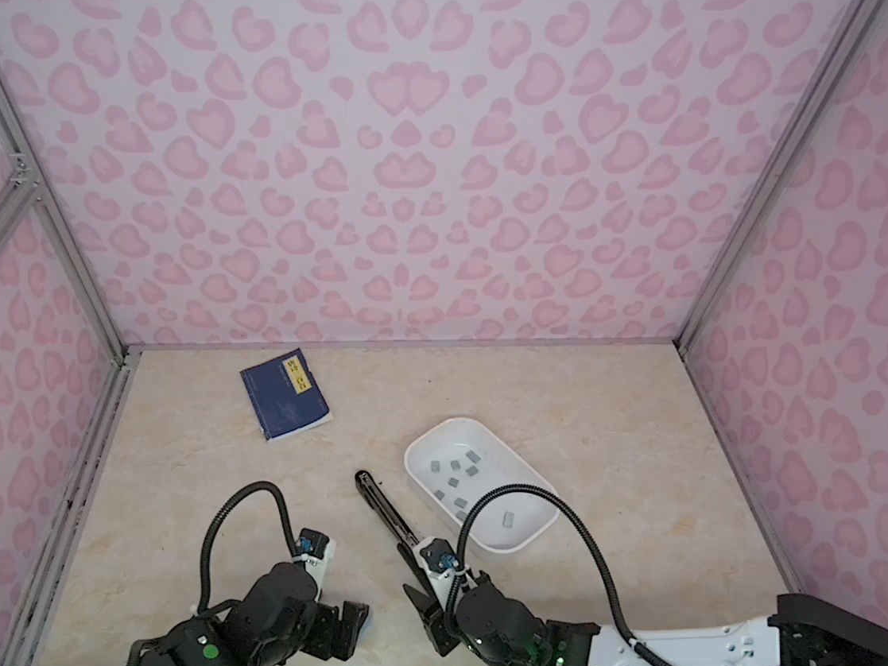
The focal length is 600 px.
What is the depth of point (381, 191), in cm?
101.2
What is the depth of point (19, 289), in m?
0.957
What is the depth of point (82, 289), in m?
1.125
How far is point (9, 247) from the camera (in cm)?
94.2
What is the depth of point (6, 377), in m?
0.926
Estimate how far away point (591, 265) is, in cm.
112.8
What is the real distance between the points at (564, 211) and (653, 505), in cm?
52.7
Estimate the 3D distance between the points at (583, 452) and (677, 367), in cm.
32.1
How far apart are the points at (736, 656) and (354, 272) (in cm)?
85.7
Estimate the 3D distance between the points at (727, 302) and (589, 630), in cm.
81.3
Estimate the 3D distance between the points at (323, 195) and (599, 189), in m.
0.469
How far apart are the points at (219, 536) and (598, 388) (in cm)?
83.7
